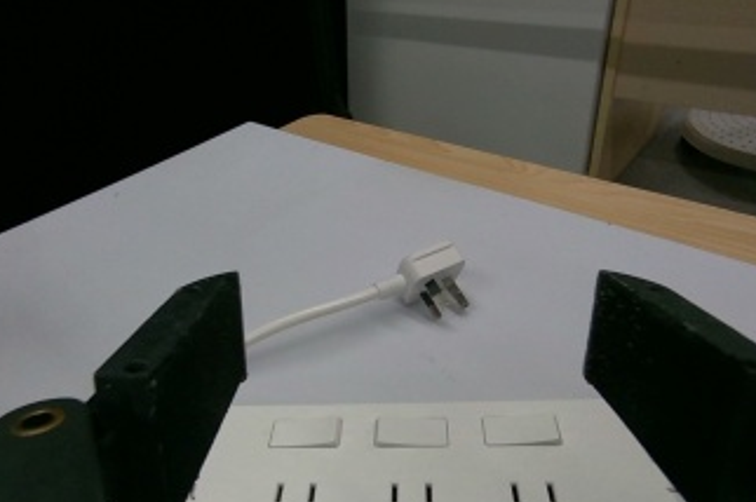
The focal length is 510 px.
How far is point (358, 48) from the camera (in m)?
1.56
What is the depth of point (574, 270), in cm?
31.8
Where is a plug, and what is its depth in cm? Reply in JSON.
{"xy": [430, 268], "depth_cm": 28.3}
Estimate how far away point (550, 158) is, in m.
1.43
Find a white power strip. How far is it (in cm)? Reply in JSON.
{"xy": [461, 475], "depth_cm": 19.1}
